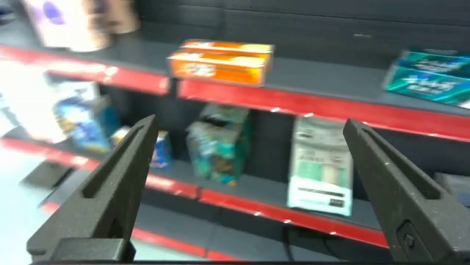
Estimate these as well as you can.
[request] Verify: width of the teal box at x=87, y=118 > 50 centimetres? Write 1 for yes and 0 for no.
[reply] 0
